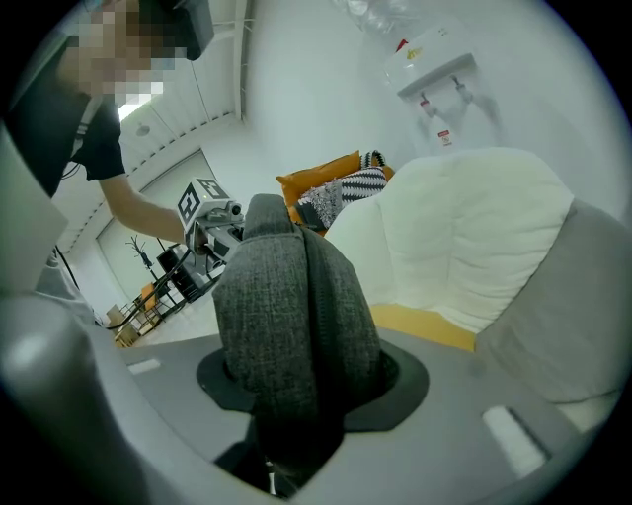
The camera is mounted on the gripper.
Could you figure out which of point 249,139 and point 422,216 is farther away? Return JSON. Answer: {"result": "point 249,139"}
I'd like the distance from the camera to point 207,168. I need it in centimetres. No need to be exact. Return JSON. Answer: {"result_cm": 240}
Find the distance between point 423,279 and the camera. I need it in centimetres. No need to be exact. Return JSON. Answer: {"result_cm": 33}
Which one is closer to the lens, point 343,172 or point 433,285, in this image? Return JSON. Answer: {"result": "point 433,285"}
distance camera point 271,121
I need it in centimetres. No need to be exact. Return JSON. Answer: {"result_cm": 164}
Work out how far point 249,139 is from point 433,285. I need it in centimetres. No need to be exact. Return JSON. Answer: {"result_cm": 354}
